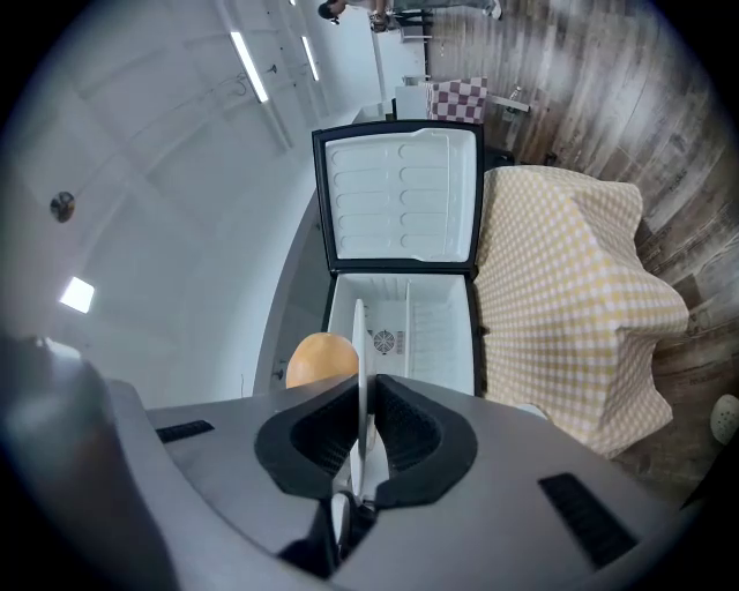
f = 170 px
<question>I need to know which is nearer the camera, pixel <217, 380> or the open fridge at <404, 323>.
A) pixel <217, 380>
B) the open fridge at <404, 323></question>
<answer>B) the open fridge at <404, 323></answer>
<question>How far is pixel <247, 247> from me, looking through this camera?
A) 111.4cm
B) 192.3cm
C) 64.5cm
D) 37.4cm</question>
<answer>B) 192.3cm</answer>
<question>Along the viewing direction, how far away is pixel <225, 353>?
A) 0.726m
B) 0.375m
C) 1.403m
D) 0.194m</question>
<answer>C) 1.403m</answer>
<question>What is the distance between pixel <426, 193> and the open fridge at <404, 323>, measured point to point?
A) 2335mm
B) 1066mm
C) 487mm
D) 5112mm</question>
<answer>C) 487mm</answer>
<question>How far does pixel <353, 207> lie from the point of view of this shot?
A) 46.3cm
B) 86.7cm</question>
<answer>A) 46.3cm</answer>
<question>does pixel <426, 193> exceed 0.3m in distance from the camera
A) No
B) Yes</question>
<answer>B) Yes</answer>
